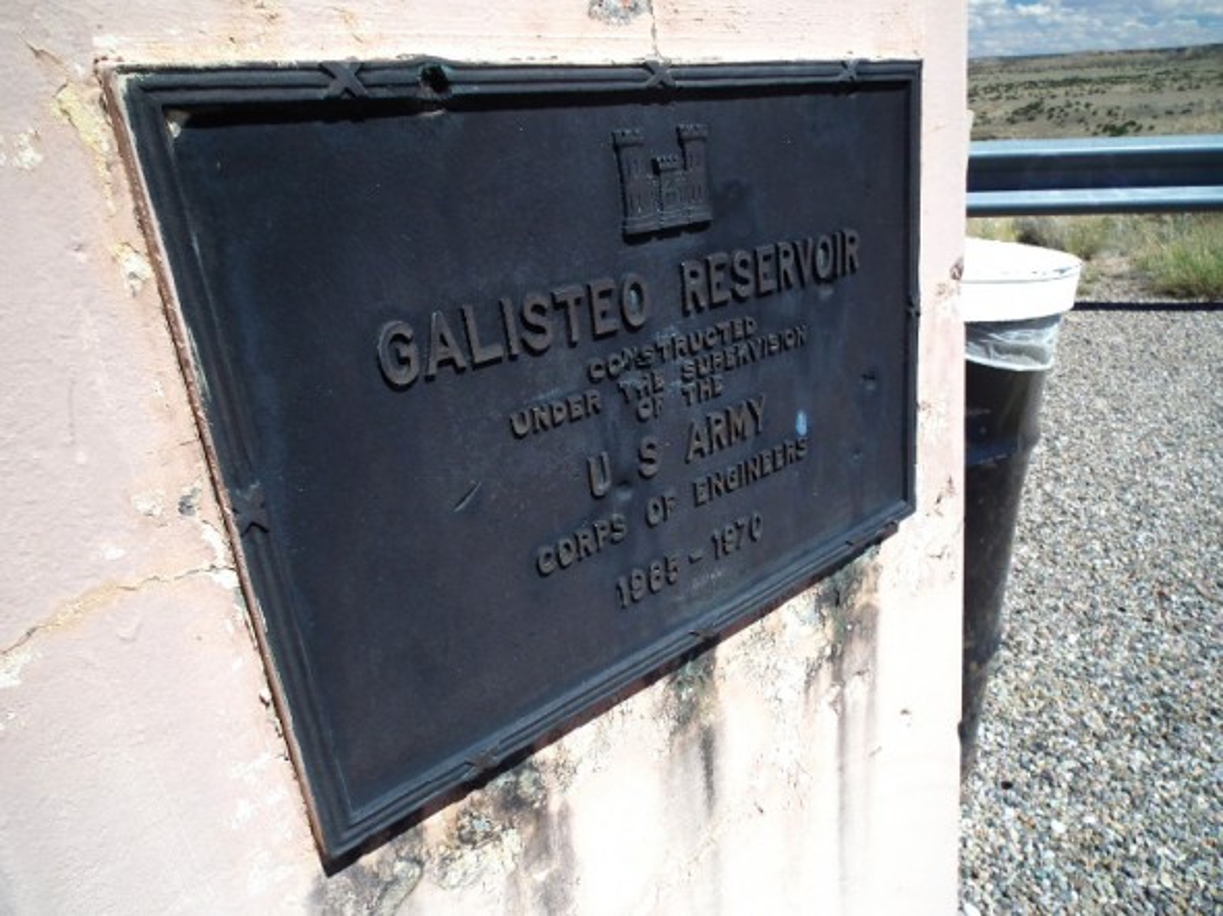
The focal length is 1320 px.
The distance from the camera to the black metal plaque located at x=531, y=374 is 88.6 centimeters.
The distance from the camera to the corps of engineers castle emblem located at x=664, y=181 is 93.1 centimeters.
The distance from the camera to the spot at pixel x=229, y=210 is 74.2 centimeters.
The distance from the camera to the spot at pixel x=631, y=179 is 91.3 centimeters.
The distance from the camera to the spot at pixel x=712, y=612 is 105.2 centimeters.
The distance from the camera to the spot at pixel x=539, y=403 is 89.4 centimeters.
